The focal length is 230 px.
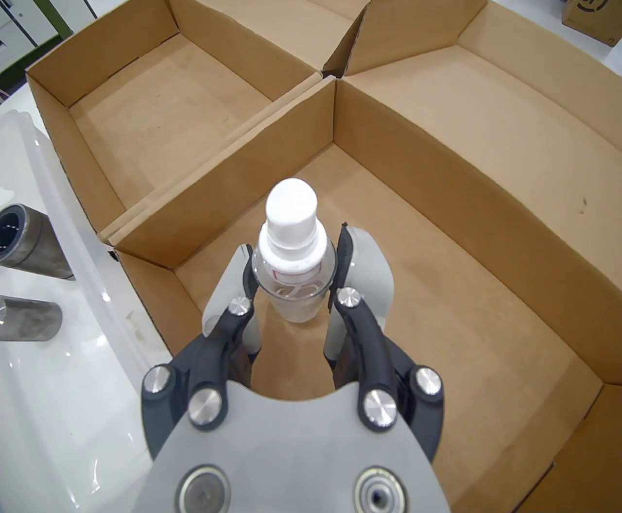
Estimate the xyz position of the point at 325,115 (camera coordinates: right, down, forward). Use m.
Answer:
(0.016, -0.115, 0.202)

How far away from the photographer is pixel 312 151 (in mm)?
226

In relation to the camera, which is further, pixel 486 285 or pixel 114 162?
pixel 114 162

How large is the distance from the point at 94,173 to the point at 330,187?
245 millimetres

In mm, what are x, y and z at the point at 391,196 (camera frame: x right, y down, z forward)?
(80, -46, 216)

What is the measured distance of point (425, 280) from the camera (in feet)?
0.62

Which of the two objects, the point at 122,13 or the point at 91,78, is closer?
the point at 122,13

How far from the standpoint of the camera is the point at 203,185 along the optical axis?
0.552 ft

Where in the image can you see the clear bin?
[104, 310]

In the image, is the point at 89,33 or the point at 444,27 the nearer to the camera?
the point at 444,27

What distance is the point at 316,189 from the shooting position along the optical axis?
0.735 feet

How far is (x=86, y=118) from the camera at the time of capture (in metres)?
0.29

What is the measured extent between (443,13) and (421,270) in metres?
0.25

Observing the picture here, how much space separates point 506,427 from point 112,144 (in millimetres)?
468

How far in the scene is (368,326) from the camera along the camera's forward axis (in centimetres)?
7.9

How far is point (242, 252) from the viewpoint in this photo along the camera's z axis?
11.6 cm

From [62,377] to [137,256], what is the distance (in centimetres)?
14.6

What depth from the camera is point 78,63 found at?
0.28 metres
